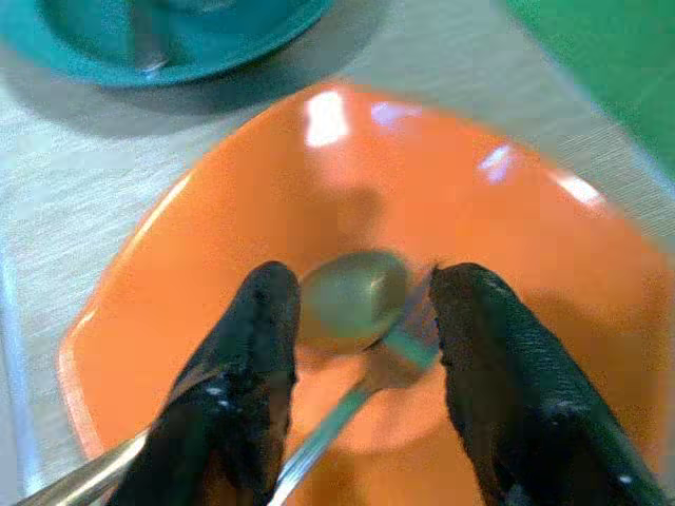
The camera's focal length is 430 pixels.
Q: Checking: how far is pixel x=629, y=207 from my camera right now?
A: About 20.5 cm.
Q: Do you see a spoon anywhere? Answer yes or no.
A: Yes.
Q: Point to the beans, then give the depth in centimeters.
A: Beans not visible.
